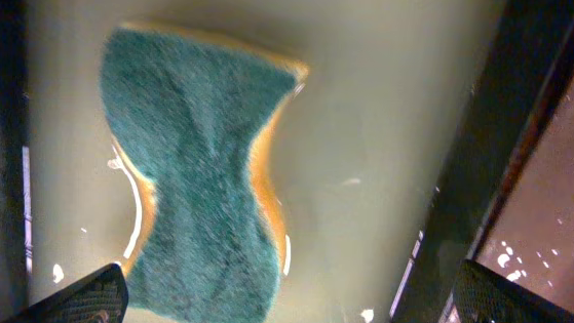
Estimate how far point (340,165) lies from point (205,150) in the physical scene. Use a full sentence.
In the real scene, point (205,150) and point (340,165) are separated by 6.5 cm, point to point.
Compute the depth of point (93,54) in camera coordinates. Use a full sentence.
The camera is separated from point (93,54) by 14.1 cm.
Work out whether point (340,165) or the sponge at (198,172) is the more distant one. Use a full sentence.
Between point (340,165) and the sponge at (198,172), the more distant from the lens is point (340,165).
Is distance camera to point (58,67) smaller than 6 cm? Write 1 for yes and 0 for no.
0
Point (205,150) — depth? Use a full sentence.
Looking through the camera, point (205,150) is about 12.4 cm away.
Taking depth into account, what's the distance between the sponge at (198,172) and point (58,67)? Use a full sentence.
In the real scene, the sponge at (198,172) and point (58,67) are separated by 7.9 cm, point to point.
what is distance of point (453,171) to the camera
Use a full sentence.
The estimated depth of point (453,171) from the camera is 15.0 cm.
Tell me the distance from the camera to point (309,201). Use a full sentence.
Point (309,201) sits 16.3 cm from the camera.
